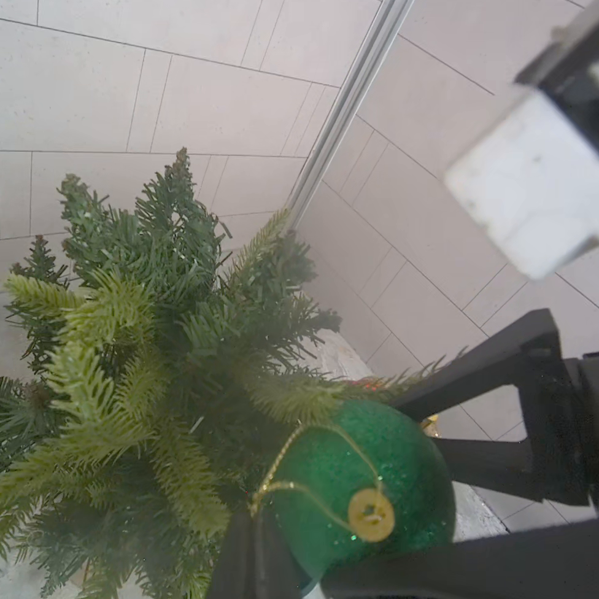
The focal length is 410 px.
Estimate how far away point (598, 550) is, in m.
0.083
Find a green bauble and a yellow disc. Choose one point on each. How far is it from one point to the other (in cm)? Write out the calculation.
Green bauble: at (321, 464), depth ≈ 13.0 cm
Yellow disc: at (370, 508), depth ≈ 11.7 cm
Offset across the image ≈ 1.3 cm
Depth offset = 13.0 - 11.7 = 1.3 cm
Total distance = √(offset across the image² + depth offset²) = √(1.3² + 1.3²) = 1.8 cm
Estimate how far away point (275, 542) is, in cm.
8.1
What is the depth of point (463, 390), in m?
0.159
